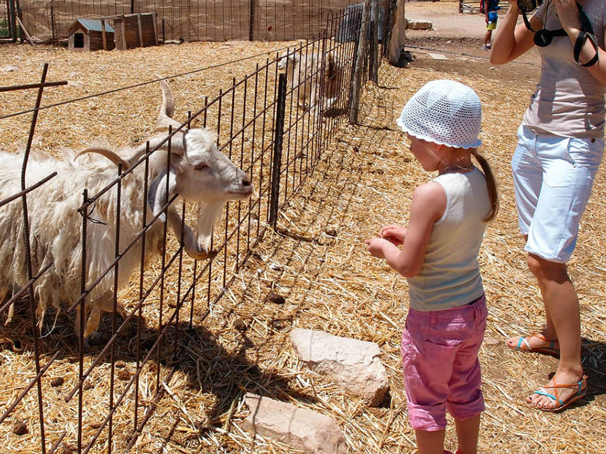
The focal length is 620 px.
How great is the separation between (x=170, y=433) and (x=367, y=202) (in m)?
3.51

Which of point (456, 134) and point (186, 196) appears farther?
point (186, 196)

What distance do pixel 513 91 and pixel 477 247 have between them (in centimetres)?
1009

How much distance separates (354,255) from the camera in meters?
4.92

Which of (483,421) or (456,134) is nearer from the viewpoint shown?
(456,134)

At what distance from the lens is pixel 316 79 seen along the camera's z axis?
27.4 feet

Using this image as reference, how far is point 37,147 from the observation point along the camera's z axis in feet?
20.9

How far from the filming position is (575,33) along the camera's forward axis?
291 centimetres

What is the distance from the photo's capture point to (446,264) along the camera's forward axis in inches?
95.6

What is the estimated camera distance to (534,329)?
4.12 m

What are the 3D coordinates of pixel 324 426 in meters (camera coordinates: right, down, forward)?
(0.10, 0.92, 2.94)

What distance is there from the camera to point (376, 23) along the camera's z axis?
10.3 m

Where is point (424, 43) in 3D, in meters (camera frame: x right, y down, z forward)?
(3.77, -5.69, 19.38)

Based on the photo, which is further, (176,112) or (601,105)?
(176,112)

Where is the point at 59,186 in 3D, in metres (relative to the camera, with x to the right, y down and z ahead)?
(-1.41, -0.23, 3.53)

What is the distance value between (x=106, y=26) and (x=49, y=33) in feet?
8.82

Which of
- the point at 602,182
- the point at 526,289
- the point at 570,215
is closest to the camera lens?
the point at 570,215

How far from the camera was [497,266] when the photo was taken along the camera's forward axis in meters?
4.88

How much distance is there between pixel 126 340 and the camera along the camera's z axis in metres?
3.65

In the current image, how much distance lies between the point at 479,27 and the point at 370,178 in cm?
2036

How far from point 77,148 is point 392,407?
440 cm

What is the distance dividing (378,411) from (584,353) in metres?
1.46

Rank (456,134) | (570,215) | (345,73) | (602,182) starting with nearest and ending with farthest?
(456,134) → (570,215) → (602,182) → (345,73)
